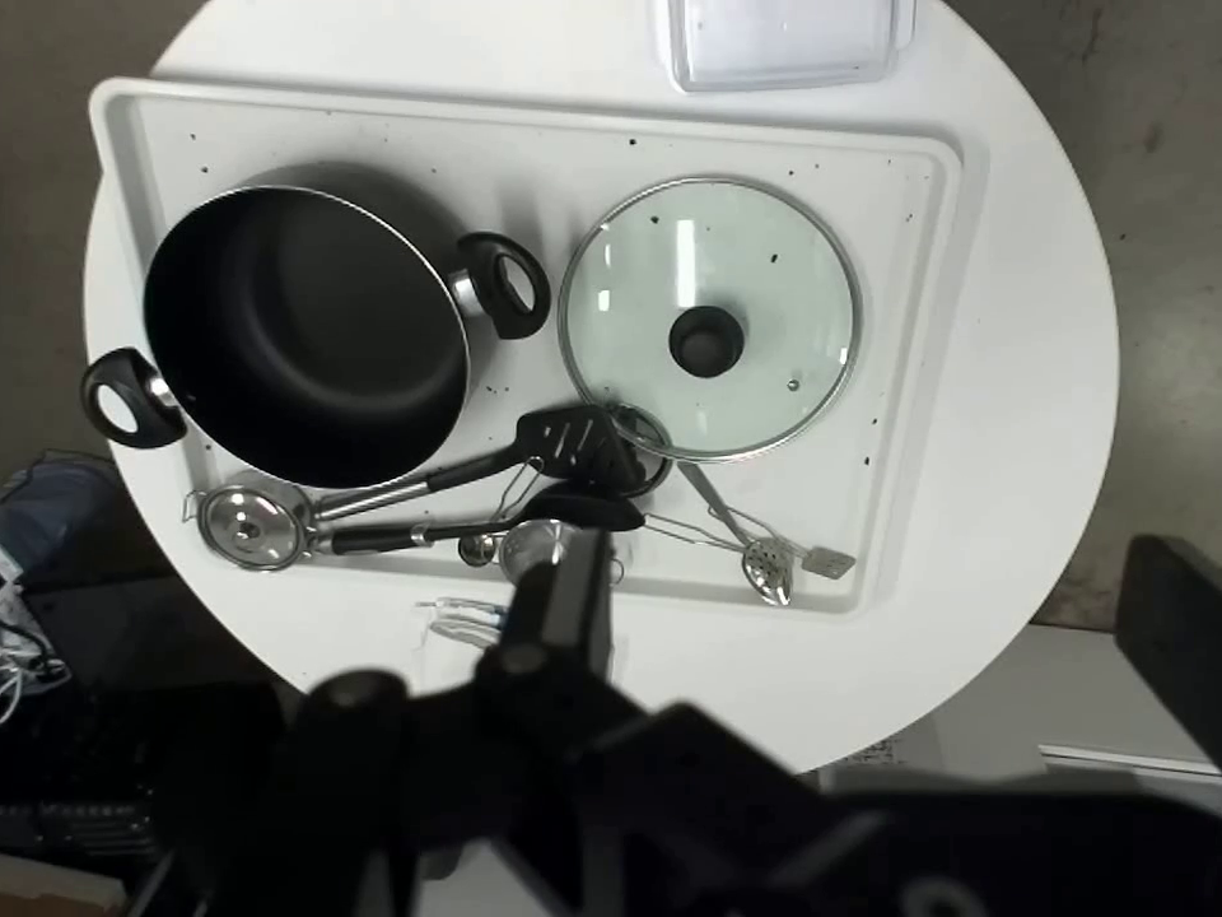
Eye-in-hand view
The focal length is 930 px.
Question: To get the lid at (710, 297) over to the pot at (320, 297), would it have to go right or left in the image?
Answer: Left

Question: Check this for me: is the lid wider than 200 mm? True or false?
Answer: True

